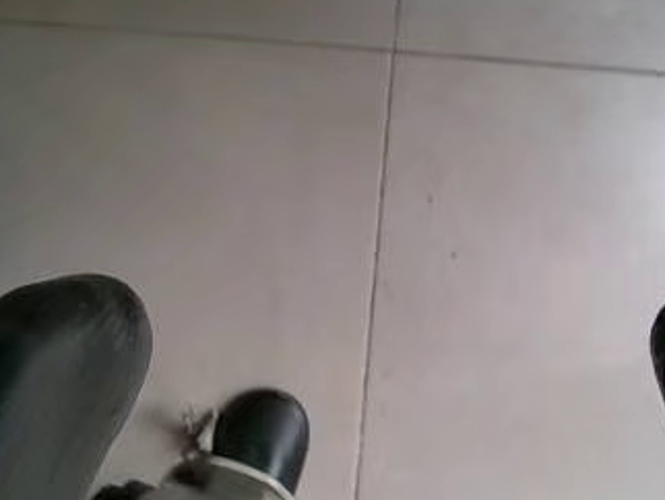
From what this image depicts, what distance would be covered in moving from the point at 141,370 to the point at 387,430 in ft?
1.766

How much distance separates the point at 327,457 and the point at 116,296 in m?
0.552

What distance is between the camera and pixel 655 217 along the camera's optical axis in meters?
0.635

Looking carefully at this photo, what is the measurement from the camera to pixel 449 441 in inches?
24.85

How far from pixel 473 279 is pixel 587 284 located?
86mm

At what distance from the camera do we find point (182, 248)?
0.629m

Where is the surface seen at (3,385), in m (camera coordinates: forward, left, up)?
(0.069, 0.027, -0.011)

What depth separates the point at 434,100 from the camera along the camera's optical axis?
0.635 meters

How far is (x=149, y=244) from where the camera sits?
0.629 meters

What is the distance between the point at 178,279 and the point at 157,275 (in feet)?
0.052

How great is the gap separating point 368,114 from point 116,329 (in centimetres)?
55.1

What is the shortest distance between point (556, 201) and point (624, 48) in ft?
0.428

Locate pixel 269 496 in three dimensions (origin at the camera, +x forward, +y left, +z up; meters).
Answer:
(0.400, 0.030, -0.118)

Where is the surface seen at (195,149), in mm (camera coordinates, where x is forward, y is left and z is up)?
(631, 104, 76)

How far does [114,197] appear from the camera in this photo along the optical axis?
2.062ft

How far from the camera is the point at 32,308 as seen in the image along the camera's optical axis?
0.272ft

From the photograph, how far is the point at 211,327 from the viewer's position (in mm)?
630

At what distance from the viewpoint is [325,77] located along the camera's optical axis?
0.635 meters
